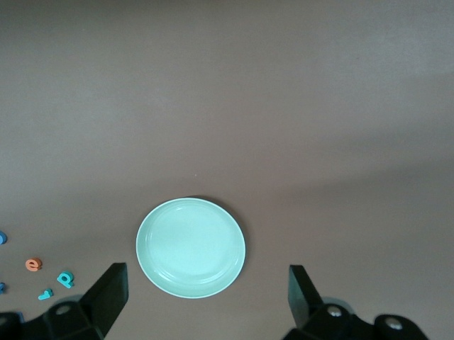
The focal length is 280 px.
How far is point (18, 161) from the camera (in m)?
0.499
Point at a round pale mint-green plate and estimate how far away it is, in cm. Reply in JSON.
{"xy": [191, 248], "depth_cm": 51.3}
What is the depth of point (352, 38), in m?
0.431
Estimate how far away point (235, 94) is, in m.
0.456
